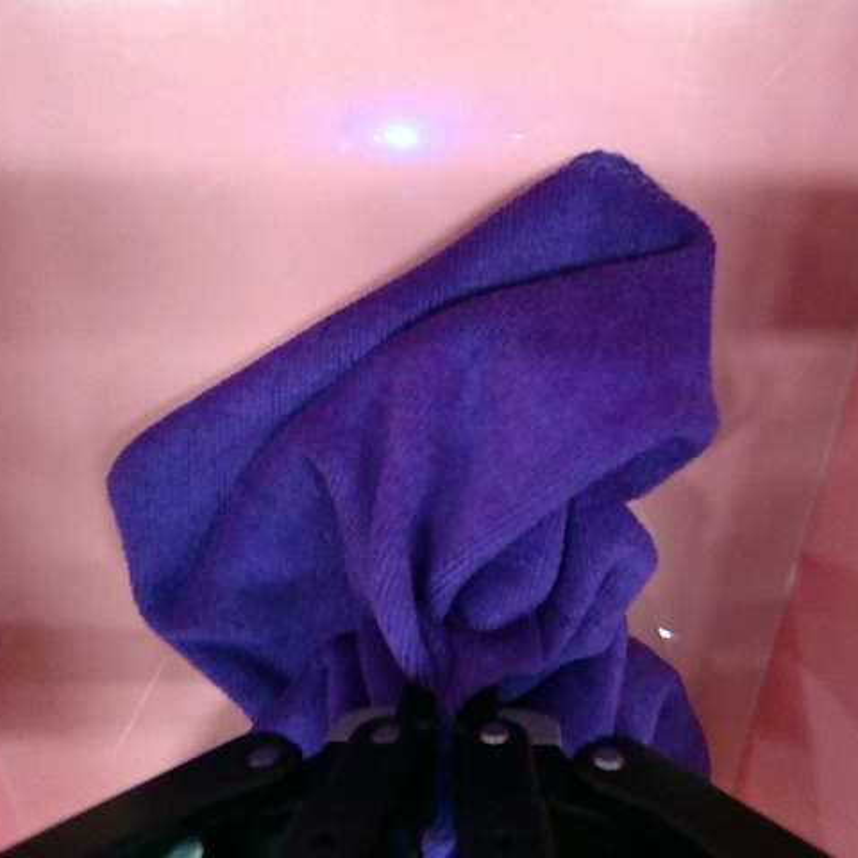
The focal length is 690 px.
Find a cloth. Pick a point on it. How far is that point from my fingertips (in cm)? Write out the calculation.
Where the fingertips would meet: pixel (461, 683), depth ≈ 16.4 cm
Cloth: pixel (467, 485), depth ≈ 13.0 cm
Ahead = object depth − fingertip depth = 13.0 − 16.4 = -3.4 cm
Right of the fingertips ≈ 0.3 cm
Down from the fingertips ≈ -5.0 cm
Distance = √(ahead² + right² + down²) = √((-3.4)² + 0.3² + (-5.0)²) = 6.1 cm
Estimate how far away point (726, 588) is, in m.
0.19
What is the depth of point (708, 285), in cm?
13.4
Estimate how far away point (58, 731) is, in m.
0.19
